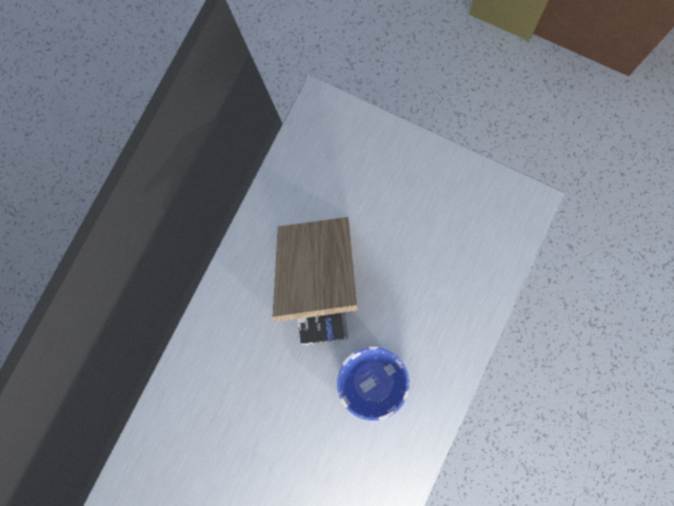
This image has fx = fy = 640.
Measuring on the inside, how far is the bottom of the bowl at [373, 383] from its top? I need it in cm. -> 5.5
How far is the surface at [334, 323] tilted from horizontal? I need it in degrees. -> 0
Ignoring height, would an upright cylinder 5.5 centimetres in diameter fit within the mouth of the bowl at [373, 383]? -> yes
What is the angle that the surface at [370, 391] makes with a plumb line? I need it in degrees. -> 90
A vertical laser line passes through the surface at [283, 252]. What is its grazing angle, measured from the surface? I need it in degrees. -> 46
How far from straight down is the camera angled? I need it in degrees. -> 9
